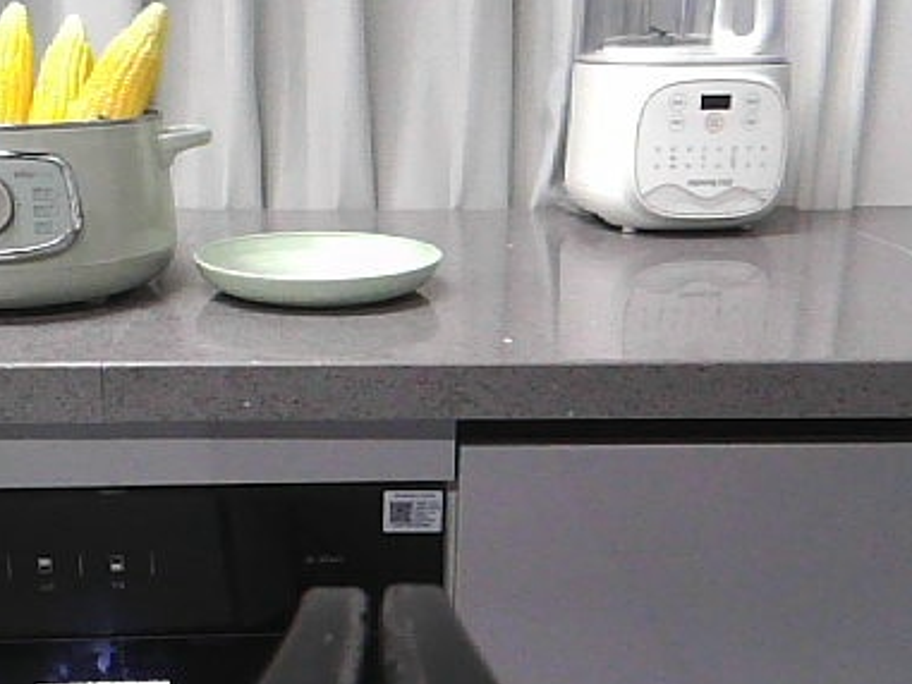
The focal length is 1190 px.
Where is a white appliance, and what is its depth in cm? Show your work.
Pixel: (683, 44)
Edge pixels: (575, 29), (785, 44)
Size in pixels = √((785 − 575)² + (44 − 29)²) = 211 px
True size ≈ 22.1 cm
Distance = focal length × true size / size in pixels = 1190 × 22.1 / 211 = 124.6 cm
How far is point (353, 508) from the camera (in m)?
0.786
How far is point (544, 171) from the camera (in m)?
1.338
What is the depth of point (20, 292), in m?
0.817
